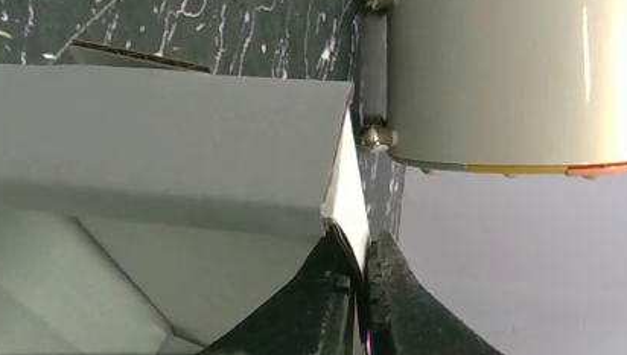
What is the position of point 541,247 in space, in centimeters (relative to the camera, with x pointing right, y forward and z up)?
(30.2, 85.3, -9.3)

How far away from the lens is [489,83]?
506 millimetres

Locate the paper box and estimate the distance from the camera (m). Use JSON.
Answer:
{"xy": [99, 137], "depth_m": 0.113}

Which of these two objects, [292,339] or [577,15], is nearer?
[292,339]

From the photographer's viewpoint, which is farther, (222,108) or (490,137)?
(490,137)

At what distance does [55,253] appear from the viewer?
0.551 ft

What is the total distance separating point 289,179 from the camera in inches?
4.18

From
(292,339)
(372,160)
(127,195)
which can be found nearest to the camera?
(292,339)

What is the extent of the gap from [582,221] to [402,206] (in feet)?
0.801

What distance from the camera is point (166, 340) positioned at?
0.224m

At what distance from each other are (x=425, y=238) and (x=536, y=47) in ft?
1.472

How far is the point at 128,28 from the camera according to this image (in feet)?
0.683

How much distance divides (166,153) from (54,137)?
0.020 m

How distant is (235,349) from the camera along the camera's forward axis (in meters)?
0.082

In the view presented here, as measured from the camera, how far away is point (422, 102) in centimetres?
54.6

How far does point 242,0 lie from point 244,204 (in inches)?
8.46

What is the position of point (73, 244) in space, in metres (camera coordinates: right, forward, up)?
(-0.061, 0.174, -0.017)

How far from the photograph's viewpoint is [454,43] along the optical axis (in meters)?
0.516
